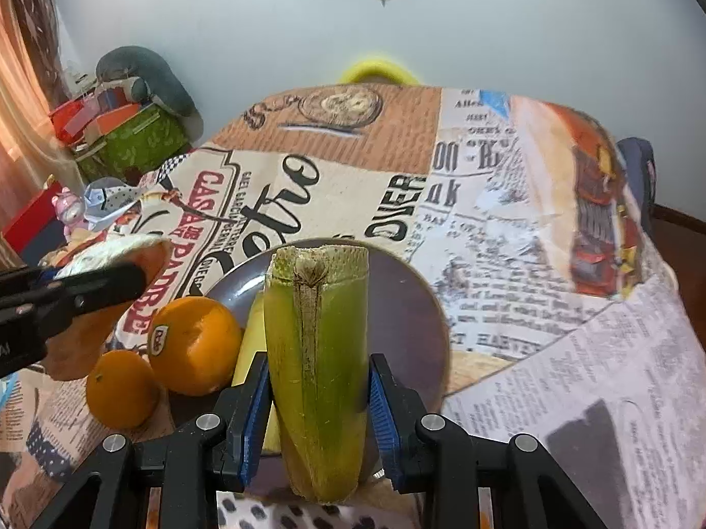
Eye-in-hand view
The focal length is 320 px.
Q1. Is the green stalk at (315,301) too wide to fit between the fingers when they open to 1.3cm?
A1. Yes.

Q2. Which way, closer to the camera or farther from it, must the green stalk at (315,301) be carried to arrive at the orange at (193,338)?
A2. Farther.

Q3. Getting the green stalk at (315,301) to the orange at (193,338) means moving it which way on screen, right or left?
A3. Left.

